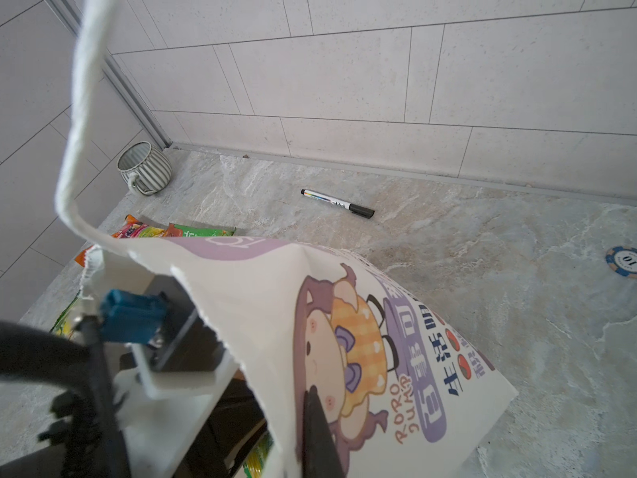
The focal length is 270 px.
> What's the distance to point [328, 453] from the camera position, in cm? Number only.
6.3
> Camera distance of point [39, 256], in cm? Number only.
55.1
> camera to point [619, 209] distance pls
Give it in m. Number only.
0.381
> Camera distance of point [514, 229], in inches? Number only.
15.4
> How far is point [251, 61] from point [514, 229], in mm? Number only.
483
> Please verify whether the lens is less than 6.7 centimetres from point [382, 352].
no
